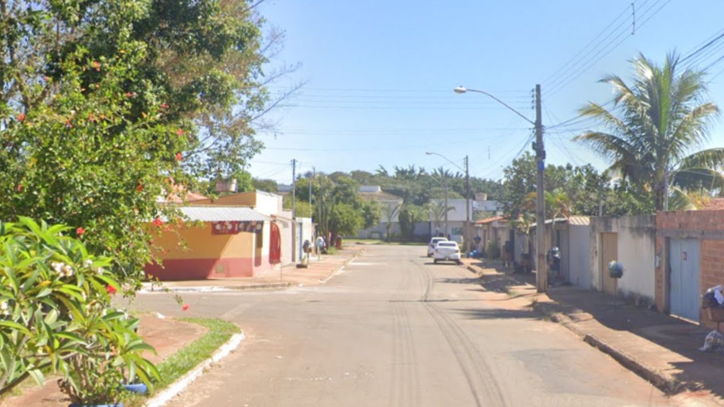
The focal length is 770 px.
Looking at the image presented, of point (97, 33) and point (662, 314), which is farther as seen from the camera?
point (662, 314)

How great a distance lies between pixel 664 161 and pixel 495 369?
12.9 metres

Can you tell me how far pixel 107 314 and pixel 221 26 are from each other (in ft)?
28.3

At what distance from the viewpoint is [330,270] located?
127 feet

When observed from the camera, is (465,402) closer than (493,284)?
Yes

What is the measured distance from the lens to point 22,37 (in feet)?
38.3

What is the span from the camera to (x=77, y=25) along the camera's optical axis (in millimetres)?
12391

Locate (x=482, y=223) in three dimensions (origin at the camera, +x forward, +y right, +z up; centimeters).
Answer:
(5859, 924, -149)

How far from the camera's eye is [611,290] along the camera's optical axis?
2316 centimetres

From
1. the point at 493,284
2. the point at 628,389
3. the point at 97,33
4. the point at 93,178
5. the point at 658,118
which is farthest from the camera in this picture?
the point at 493,284

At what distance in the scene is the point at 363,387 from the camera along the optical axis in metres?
10.1

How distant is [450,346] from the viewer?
13.8 metres

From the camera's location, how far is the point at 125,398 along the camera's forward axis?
7500 mm

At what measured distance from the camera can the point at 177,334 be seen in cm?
1476

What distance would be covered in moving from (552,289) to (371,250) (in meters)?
45.4

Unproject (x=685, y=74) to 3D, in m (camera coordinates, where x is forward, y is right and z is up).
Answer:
(21.41, 9.03, 3.60)

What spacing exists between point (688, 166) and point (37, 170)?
19266mm

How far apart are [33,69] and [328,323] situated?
886cm

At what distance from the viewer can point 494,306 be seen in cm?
2223

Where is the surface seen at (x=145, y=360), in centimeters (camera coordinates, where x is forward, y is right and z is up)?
(590, -167, -121)

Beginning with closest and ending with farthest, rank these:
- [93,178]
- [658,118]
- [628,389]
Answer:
[93,178] < [628,389] < [658,118]

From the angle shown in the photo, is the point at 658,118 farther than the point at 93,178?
Yes

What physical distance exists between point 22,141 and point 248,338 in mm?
7414
